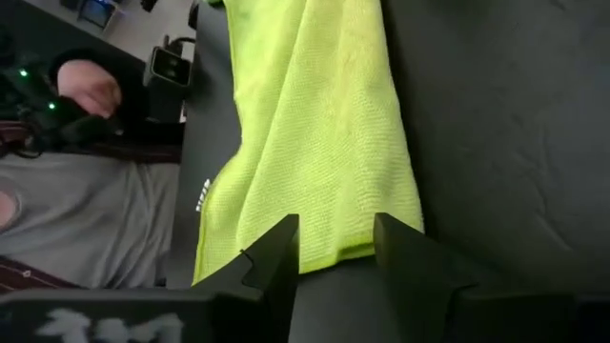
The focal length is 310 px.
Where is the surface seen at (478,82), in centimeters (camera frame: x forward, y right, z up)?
(12.9, 7.3, 3.8)

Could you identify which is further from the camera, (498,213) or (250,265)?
(498,213)

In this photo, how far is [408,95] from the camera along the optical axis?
15.2 cm

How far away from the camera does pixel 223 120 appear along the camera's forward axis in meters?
0.29

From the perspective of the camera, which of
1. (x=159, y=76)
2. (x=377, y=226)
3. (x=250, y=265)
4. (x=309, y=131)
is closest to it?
(x=250, y=265)

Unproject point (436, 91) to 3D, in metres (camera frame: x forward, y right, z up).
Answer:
(0.142, 0.060, 0.037)

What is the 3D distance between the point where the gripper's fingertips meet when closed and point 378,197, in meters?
0.03

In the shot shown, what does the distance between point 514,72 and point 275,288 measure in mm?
122

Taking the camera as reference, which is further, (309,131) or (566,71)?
(309,131)

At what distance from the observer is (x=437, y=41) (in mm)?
149

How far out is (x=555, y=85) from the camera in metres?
0.11

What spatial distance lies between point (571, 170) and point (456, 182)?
3.6 cm

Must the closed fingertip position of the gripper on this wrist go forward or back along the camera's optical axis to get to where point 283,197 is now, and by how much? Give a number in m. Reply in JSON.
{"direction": "forward", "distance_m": 0.071}

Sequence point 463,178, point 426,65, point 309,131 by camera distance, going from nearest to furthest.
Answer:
point 463,178 < point 426,65 < point 309,131

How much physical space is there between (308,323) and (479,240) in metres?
0.09

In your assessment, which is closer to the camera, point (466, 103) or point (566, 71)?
point (566, 71)

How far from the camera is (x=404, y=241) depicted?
0.08 metres

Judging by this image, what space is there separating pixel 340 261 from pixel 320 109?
0.282ft

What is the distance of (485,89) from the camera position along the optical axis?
0.13 metres

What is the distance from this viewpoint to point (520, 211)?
0.341 feet

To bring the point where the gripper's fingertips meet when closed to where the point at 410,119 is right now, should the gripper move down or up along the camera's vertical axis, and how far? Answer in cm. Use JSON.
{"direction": "up", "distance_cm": 4.3}

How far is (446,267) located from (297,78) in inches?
5.86

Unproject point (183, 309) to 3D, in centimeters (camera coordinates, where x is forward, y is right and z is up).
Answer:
(3.4, -1.4, -1.6)

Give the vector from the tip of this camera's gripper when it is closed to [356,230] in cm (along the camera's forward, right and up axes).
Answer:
(2.1, 1.1, -0.6)

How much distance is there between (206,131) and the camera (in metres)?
0.31

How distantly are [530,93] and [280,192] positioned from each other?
12.7cm

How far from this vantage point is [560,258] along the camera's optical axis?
9.3 centimetres
